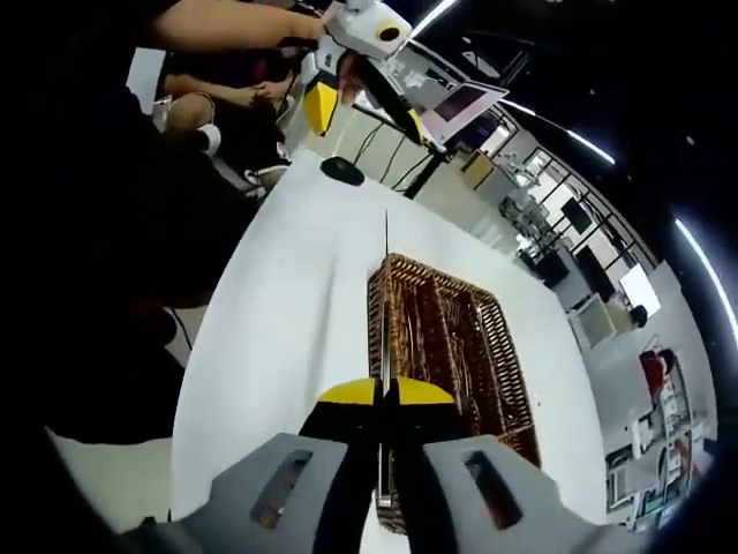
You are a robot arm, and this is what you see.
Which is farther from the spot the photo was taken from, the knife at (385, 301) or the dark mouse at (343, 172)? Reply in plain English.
The dark mouse sits farther back.
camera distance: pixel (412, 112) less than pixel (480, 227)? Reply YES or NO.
YES.
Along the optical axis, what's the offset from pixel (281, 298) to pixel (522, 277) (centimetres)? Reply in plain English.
51.4 cm more distance.
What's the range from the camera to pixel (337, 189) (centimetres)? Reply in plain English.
Its depth is about 46.2 cm.
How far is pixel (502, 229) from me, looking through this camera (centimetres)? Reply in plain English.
Looks like 397.8 cm.
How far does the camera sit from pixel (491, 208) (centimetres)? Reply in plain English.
Depth: 449.0 cm.
